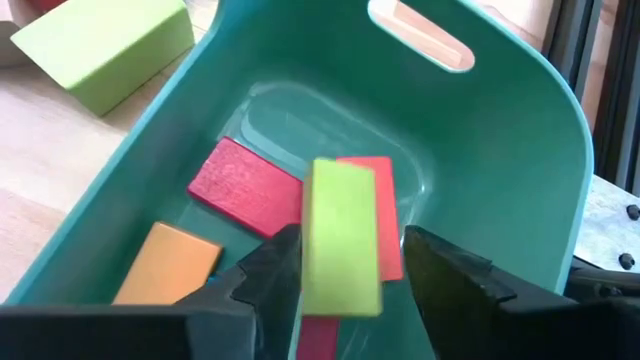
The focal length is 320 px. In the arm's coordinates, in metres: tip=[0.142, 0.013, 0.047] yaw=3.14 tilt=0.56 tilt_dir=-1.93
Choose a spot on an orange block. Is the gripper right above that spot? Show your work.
Orange block: at (168, 262)
Going straight down, the gripper lands at: (347, 236)
Offset right in the image ≈ -0.068 m
Offset up in the image ≈ -0.011 m
Image right, in the arm's axes = (cos(yaw), sin(yaw)) = (cos(3.14), sin(3.14)) = (-1.000, 0.002)
Image up, in the arm's axes = (-sin(yaw), cos(yaw)) = (-0.002, -1.000)
Move = offset right · image right + offset up · image up = -0.068 · (-1.000, 0.002) + (-0.011) · (-0.002, -1.000) = (0.068, 0.011) m
Target = tip + move = (0.142, 0.013) + (0.068, 0.011) = (0.210, 0.024) m
Length of the move = √(0.068² + 0.011²) = 0.069 m
Lined up (within 0.02 m)? 0.069 ≥ 0.02, so no
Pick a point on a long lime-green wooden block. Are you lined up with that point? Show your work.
Long lime-green wooden block: at (340, 235)
Going straight down, the gripper lands at: (347, 236)
Offset right in the image ≈ -0.003 m
Offset up in the image ≈ 0.000 m
Image right, in the arm's axes = (cos(yaw), sin(yaw)) = (cos(3.14), sin(3.14)) = (-1.000, 0.002)
Image up, in the arm's axes = (-sin(yaw), cos(yaw)) = (-0.002, -1.000)
Move = offset right · image right + offset up · image up = -0.003 · (-1.000, 0.002) + 0.000 · (-0.002, -1.000) = (0.003, 0.000) m
Target = tip + move = (0.142, 0.013) + (0.003, 0.000) = (0.145, 0.013) m
Length of the move = √(0.003² + 0.000²) = 0.003 m
Lined up (within 0.02 m)? 0.003 < 0.02, so yes
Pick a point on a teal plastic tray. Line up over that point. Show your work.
Teal plastic tray: at (520, 130)
Going straight down, the gripper lands at: (347, 236)
Offset right in the image ≈ 0.070 m
Offset up in the image ≈ 0.042 m
Image right, in the arm's axes = (cos(yaw), sin(yaw)) = (cos(3.14), sin(3.14)) = (-1.000, 0.002)
Image up, in the arm's axes = (-sin(yaw), cos(yaw)) = (-0.002, -1.000)
Move = offset right · image right + offset up · image up = 0.070 · (-1.000, 0.002) + 0.042 · (-0.002, -1.000) = (-0.070, -0.042) m
Target = tip + move = (0.142, 0.013) + (-0.070, -0.042) = (0.072, -0.029) m
Length of the move = √((-0.070)² + (-0.042)²) = 0.082 m
Already lined up (within 0.02 m)? 0.082 ≥ 0.02, so no
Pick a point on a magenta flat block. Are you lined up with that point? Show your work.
Magenta flat block: at (244, 187)
Going straight down, the gripper lands at: (347, 236)
Offset right in the image ≈ -0.038 m
Offset up in the image ≈ 0.022 m
Image right, in the arm's axes = (cos(yaw), sin(yaw)) = (cos(3.14), sin(3.14)) = (-1.000, 0.002)
Image up, in the arm's axes = (-sin(yaw), cos(yaw)) = (-0.002, -1.000)
Move = offset right · image right + offset up · image up = -0.038 · (-1.000, 0.002) + 0.022 · (-0.002, -1.000) = (0.038, -0.022) m
Target = tip + move = (0.142, 0.013) + (0.038, -0.022) = (0.180, -0.009) m
Length of the move = √(0.038² + (-0.022)²) = 0.044 m
Lined up (within 0.02 m)? 0.044 ≥ 0.02, so no
